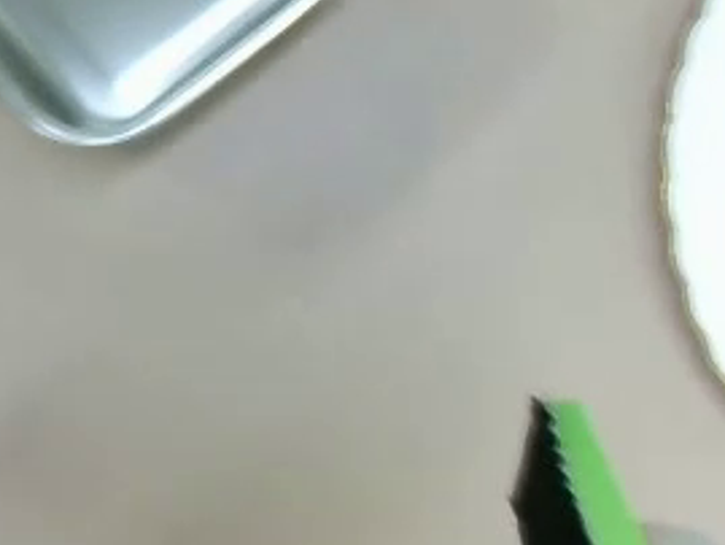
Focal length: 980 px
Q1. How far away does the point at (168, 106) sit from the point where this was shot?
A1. 26.6cm

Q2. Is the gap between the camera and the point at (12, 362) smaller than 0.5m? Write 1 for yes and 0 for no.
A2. 1

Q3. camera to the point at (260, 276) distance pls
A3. 32.3cm

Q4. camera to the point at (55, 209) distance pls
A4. 31.4cm

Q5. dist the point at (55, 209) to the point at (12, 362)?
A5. 5.4cm

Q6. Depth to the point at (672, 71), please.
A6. 33.9cm

